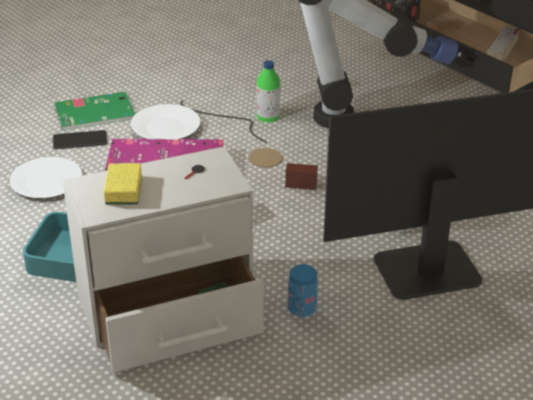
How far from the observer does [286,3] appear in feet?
11.535

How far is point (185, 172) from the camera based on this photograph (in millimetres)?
2114

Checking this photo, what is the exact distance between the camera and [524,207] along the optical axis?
231.3 cm

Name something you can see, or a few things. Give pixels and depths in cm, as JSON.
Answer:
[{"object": "coaster", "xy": [265, 157], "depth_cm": 272.8}, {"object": "jar", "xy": [302, 290], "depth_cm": 217.3}]

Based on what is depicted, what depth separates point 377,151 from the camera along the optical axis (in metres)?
2.110

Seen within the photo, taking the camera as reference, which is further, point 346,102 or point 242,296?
point 346,102

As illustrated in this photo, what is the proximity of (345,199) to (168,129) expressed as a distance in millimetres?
834

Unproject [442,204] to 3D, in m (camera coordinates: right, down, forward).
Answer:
(0.385, 0.010, 2.208)

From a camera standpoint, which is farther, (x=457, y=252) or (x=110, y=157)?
(x=110, y=157)

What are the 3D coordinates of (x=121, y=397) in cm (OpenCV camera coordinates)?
(-29.3, 39.8, 203.0)

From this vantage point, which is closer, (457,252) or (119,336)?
(119,336)

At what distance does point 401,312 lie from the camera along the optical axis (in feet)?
7.354

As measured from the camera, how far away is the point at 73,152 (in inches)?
108.34

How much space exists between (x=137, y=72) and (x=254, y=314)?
48.44 inches

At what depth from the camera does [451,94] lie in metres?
3.017

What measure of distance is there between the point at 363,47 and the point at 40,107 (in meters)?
1.048

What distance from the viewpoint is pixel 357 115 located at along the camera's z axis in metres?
2.043

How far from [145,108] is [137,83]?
0.192 metres
